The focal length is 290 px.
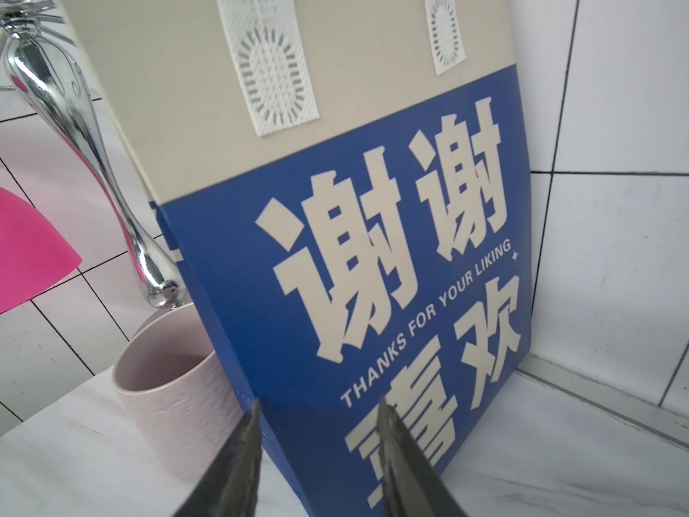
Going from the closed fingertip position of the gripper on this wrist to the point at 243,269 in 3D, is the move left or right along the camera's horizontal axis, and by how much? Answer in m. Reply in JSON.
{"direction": "left", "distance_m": 0.021}

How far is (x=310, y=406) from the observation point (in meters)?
0.101

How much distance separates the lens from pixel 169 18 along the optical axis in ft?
0.222

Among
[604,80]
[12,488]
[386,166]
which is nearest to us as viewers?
[386,166]

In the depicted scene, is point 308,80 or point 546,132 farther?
point 546,132

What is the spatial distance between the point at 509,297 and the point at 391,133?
13.6 centimetres

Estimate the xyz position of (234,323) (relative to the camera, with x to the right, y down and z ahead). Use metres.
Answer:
(-0.033, 0.018, 0.081)

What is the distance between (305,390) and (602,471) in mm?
191

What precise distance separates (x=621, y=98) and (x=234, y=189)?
20.0 cm

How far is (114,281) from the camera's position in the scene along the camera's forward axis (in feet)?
1.178

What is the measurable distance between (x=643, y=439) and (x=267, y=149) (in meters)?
0.263

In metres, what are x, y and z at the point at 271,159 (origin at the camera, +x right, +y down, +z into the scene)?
(-0.022, -0.028, 0.085)

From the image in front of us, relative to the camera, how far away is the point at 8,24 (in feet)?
0.603

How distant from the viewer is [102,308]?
356 millimetres

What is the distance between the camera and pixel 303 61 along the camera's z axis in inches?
3.46

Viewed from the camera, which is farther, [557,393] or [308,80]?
[557,393]

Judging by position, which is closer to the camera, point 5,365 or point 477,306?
point 477,306

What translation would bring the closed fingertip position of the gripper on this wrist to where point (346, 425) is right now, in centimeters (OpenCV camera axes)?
(0.9, 0.9, 1.7)

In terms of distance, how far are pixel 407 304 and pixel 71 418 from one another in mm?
366

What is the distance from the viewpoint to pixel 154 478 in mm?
209

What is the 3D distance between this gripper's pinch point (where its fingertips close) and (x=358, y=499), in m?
0.051

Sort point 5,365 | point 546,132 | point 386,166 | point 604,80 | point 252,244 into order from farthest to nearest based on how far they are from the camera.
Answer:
1. point 5,365
2. point 546,132
3. point 604,80
4. point 386,166
5. point 252,244

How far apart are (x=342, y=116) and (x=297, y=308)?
0.062 meters

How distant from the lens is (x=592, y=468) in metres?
0.181

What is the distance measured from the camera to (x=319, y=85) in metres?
0.092

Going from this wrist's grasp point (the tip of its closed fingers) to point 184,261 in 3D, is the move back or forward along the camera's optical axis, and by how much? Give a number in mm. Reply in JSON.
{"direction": "back", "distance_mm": 20}

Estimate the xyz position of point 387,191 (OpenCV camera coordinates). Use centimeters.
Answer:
(1.6, -2.5, 11.6)
